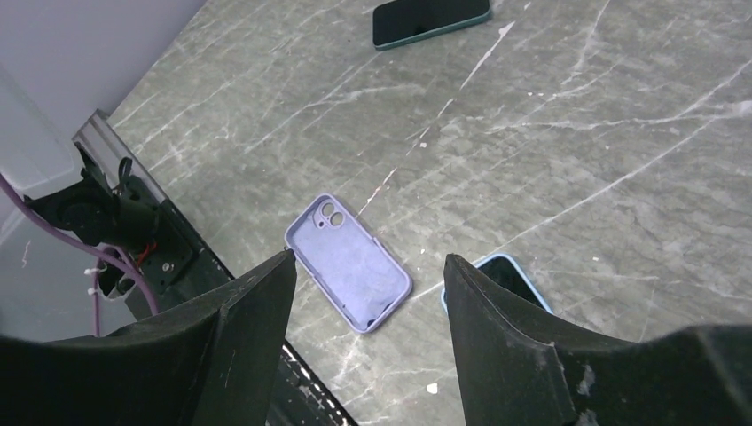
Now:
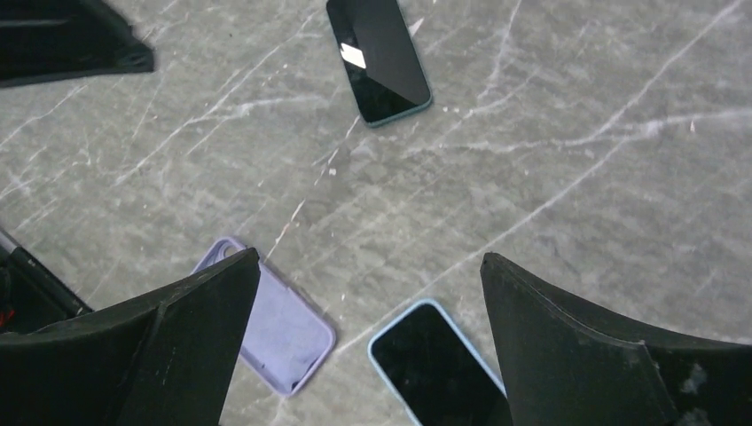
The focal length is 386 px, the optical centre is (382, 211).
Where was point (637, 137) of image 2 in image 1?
[728, 115]
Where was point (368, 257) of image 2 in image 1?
[449, 217]
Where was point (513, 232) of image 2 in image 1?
[591, 201]
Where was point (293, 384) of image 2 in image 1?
[369, 322]
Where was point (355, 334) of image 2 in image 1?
[430, 284]
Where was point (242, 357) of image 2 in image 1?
[328, 296]
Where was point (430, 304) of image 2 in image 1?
[504, 258]
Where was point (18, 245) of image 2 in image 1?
[166, 197]
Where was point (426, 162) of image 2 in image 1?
[509, 138]
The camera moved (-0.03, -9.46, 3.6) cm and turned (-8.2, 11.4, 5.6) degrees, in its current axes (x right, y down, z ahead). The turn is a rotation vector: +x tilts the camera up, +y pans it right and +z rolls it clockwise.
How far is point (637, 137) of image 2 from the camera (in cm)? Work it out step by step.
Match in image 1: (728, 115)
Lens distortion: small
With the camera's turn undone = (728, 115) rotated by (8.2, -11.4, -5.6) degrees = (610, 44)
Disparity in y = 44 - 137 = -93 px
Pixels from centre = 44 - 211 = -167 px
Depth = (focal length * move down - pixels from centre * move ahead) / disparity = (386 * (-9.46) - (-167) * 3.6) / (-93) = (-3651.56 - (-601.2)) / (-93) = -3050.36 / (-93) = 32.8 cm
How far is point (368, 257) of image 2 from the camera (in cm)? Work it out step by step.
Match in image 1: (449, 217)
Lens distortion: small
With the camera's turn undone = (449, 217) rotated by (8.2, -11.4, -5.6) degrees = (369, 159)
Disparity in y = 159 - 257 = -98 px
Pixels from centre = 159 - 211 = -52 px
Depth = (focal length * move down - pixels from centre * move ahead) / disparity = (386 * (-9.46) - (-52) * 3.6) / (-98) = (-3651.56 - (-187.2)) / (-98) = -3464.36 / (-98) = 35.4 cm
